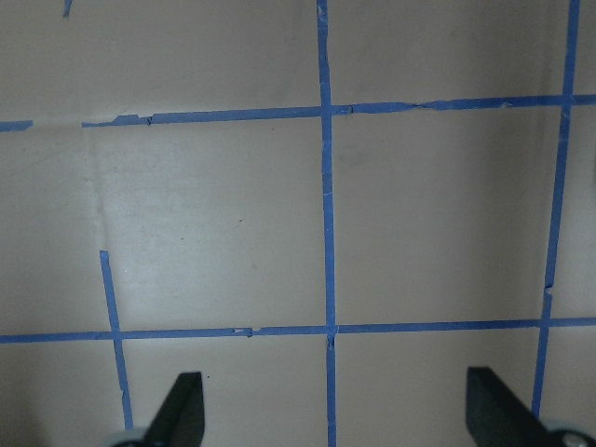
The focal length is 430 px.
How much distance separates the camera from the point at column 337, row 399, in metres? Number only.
0.510
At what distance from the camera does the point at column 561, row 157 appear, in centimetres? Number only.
43.9
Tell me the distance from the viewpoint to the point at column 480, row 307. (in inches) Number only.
18.9
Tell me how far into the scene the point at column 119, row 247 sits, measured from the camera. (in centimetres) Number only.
47.0
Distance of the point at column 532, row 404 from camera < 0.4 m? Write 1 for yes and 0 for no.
0
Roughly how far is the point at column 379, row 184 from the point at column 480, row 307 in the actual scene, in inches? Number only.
7.1
